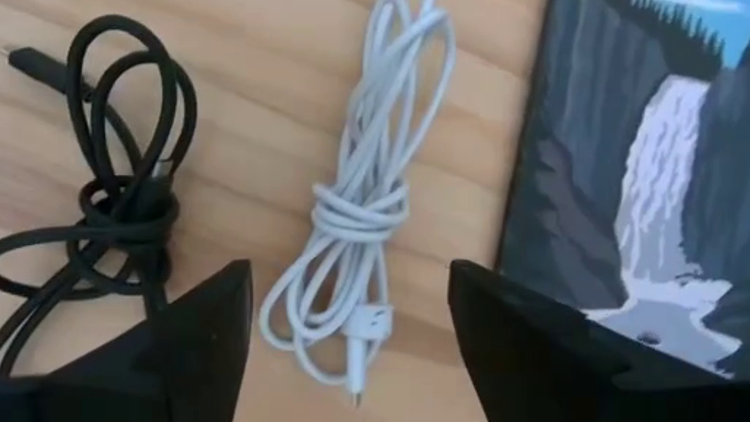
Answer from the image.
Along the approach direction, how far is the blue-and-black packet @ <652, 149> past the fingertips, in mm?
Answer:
124 mm
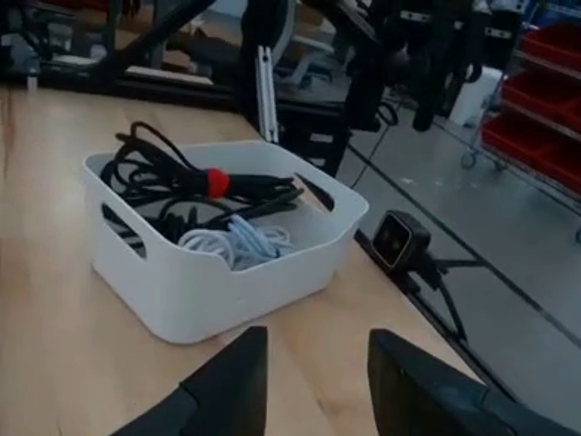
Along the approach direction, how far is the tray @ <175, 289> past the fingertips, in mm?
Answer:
185 mm
